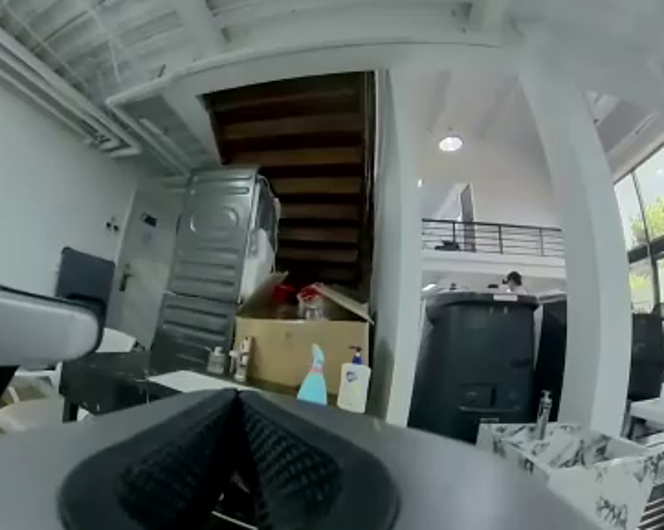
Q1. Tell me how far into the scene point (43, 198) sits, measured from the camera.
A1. approx. 148.3 cm

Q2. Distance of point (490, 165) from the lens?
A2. approx. 576.0 cm

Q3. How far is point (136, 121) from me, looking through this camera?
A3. approx. 182.1 cm

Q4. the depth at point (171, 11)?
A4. approx. 119.3 cm

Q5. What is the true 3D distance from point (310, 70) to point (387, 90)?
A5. approx. 51.3 cm

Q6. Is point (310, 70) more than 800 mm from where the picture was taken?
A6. yes

